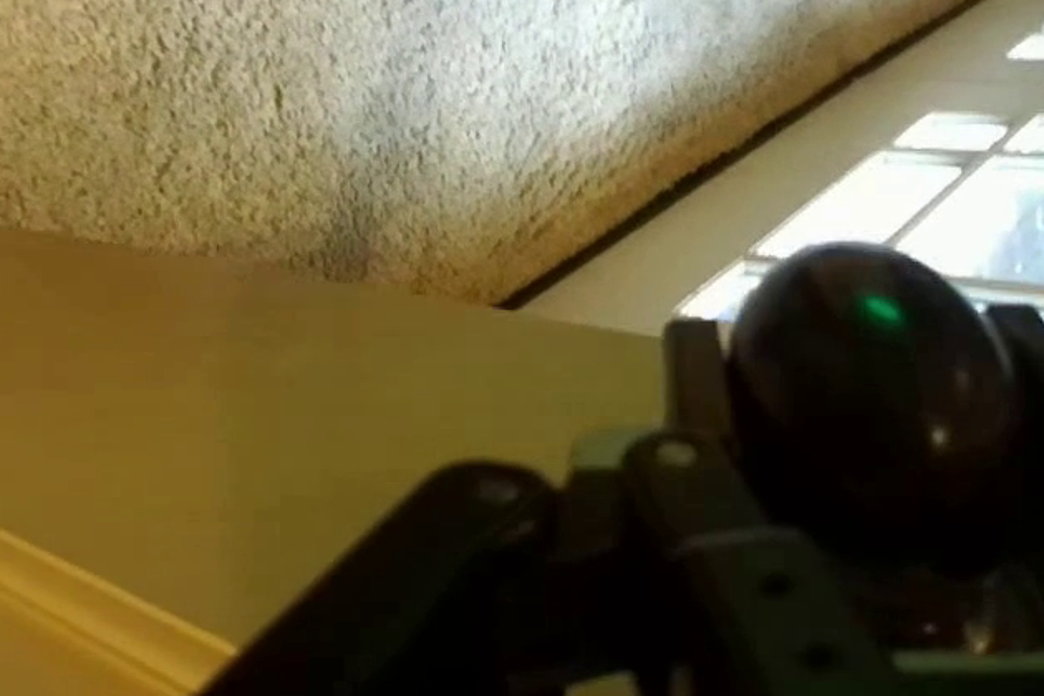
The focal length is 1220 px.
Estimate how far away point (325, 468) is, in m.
0.275
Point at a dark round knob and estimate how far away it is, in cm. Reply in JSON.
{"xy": [870, 378], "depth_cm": 13.9}
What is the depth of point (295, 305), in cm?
34.1
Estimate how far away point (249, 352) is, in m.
0.329
